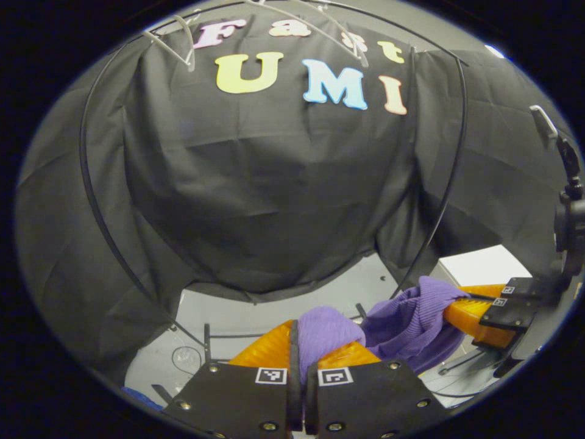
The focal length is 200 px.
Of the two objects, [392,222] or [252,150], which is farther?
[392,222]

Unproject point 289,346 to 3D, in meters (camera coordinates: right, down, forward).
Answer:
(-0.002, 0.084, 0.092)

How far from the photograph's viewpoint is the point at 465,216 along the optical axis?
790 millimetres

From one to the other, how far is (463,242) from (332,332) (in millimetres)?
1179

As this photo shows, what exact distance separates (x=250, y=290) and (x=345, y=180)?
74.2cm

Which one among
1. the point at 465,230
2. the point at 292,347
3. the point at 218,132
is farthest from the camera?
the point at 465,230

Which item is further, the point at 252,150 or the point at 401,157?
the point at 401,157

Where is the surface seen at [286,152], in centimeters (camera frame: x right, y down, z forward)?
(-2.5, -28.2, 68.8)

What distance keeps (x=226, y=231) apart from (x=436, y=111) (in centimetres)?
126.9

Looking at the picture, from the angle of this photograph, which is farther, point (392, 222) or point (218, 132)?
point (392, 222)

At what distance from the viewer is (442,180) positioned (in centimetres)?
80.8

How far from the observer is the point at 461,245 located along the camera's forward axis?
0.800 metres

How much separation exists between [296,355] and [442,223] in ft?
3.964

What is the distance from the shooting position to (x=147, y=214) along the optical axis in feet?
2.405

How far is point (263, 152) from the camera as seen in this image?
69.0 cm

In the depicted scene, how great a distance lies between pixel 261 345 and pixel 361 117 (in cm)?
89.2

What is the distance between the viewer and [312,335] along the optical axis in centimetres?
10.1

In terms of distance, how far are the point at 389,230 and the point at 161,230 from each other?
1.168 m

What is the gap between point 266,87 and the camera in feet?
2.060

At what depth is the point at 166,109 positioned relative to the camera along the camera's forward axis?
0.605 metres

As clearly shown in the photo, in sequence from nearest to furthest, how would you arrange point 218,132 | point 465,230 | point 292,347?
1. point 292,347
2. point 218,132
3. point 465,230

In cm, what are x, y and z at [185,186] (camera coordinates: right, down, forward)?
(-44.3, -15.7, 71.2)

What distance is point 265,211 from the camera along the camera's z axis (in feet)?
2.519
